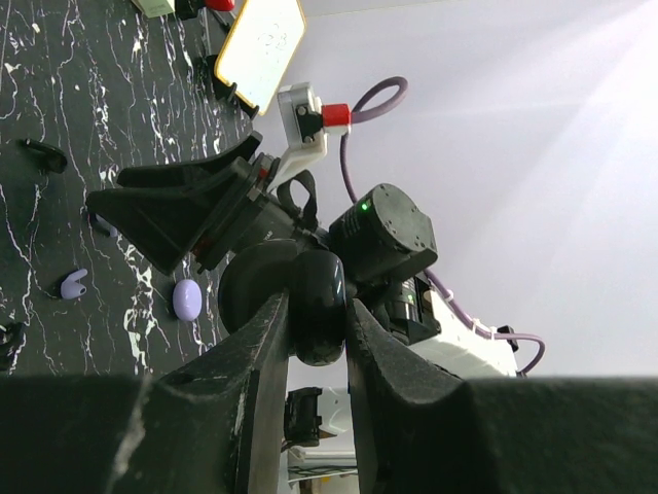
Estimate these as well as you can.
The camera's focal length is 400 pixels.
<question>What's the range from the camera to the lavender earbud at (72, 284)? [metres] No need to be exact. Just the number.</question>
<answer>0.30</answer>
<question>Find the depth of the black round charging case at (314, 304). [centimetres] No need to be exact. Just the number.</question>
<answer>14</answer>
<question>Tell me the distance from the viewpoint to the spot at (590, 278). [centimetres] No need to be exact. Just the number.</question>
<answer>85</answer>
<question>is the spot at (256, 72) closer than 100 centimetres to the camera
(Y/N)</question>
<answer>Y</answer>
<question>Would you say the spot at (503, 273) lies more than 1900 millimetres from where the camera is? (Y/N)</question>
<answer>N</answer>
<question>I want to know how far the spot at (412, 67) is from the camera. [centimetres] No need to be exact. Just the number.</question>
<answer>87</answer>
